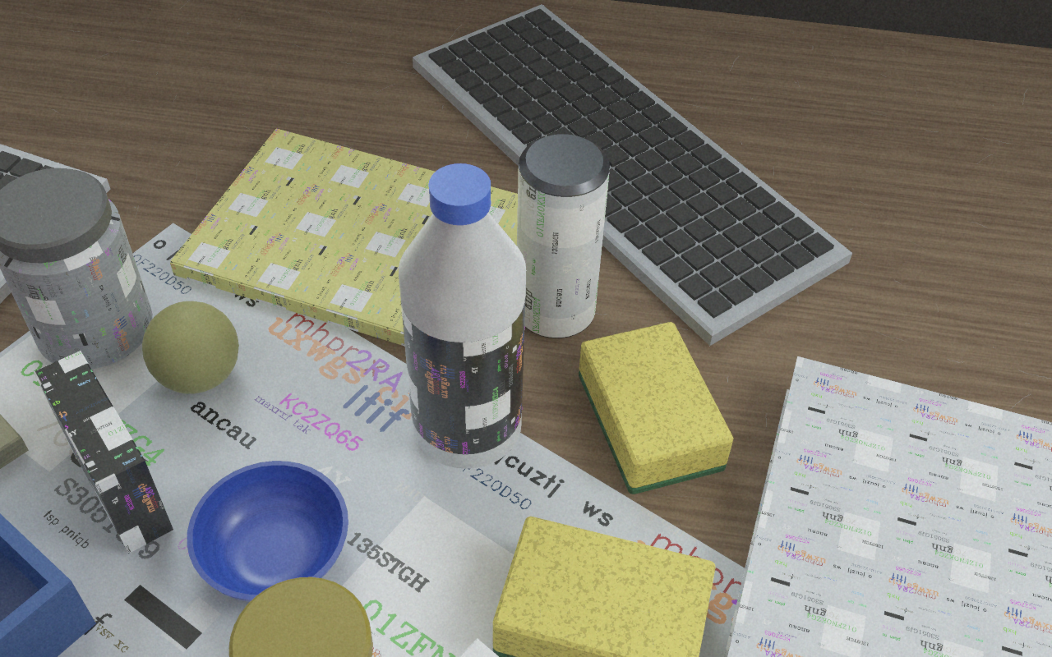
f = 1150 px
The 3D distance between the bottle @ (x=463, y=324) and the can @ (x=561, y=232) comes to 12cm.
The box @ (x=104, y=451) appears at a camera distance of 60cm.
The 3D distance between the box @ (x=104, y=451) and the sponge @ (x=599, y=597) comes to 27cm.
